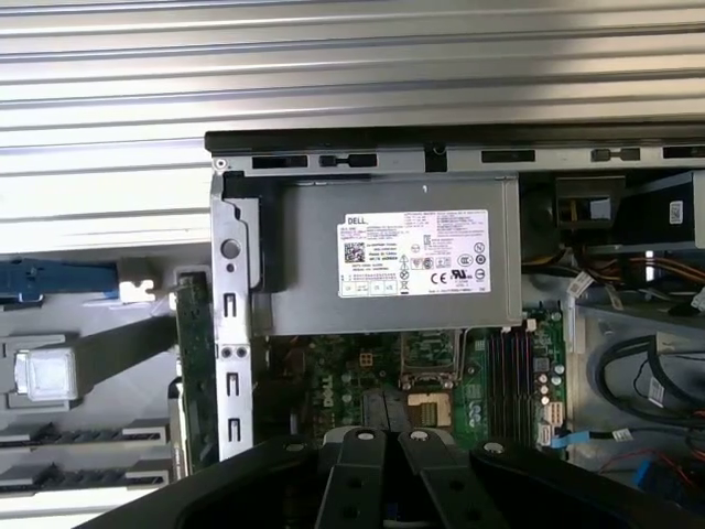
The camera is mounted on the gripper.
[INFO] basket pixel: Not in the image
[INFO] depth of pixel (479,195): 8.8 inches
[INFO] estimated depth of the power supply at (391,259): 8.8 inches
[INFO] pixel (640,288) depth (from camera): 14.1 inches
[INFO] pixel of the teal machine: Not in this picture
